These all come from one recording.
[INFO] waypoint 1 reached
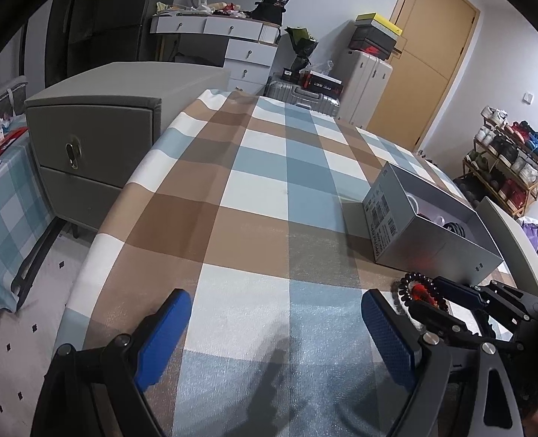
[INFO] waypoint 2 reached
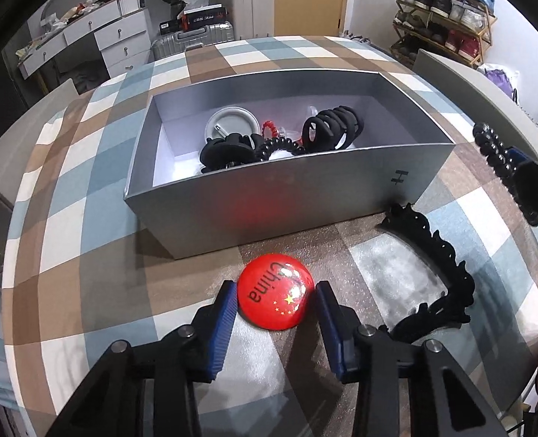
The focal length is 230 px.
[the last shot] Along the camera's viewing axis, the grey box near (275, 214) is 4.8 inches out.
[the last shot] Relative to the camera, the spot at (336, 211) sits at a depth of 5.3 inches.
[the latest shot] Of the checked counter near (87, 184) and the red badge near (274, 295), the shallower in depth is the red badge.
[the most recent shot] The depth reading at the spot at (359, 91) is 6.6 inches.
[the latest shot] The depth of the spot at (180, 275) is 5.2 inches.
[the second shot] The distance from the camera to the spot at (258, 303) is 4.5 inches.
